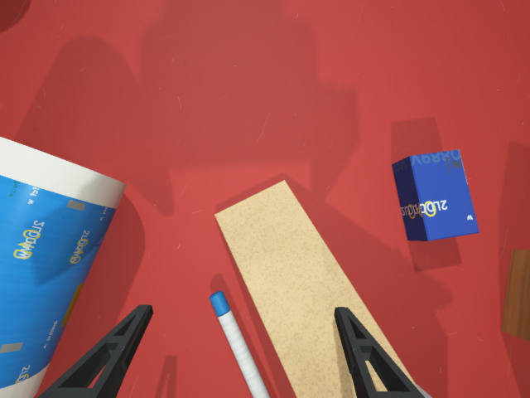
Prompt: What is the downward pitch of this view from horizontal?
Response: 81 degrees

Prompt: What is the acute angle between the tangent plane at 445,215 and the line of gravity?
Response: 90 degrees

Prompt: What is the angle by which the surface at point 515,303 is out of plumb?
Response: 0 degrees

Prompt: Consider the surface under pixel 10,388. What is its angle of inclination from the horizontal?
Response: 67 degrees

